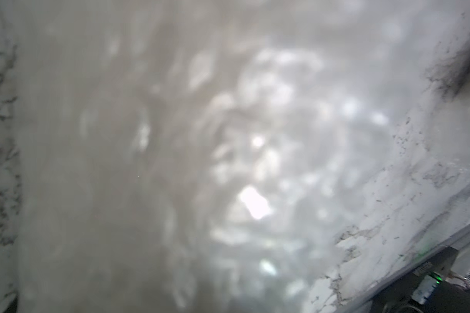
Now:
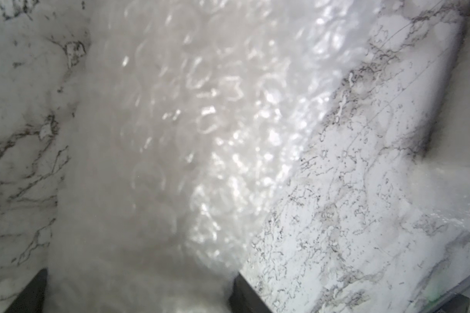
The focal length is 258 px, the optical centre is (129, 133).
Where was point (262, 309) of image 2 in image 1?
on the gripper
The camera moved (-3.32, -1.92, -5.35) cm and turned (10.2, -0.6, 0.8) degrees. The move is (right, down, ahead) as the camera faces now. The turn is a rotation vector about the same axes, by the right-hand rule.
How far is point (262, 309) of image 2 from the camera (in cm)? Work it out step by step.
Match in image 1: it moves with the camera, so can't triangulate
Depth ≈ 7.2 cm
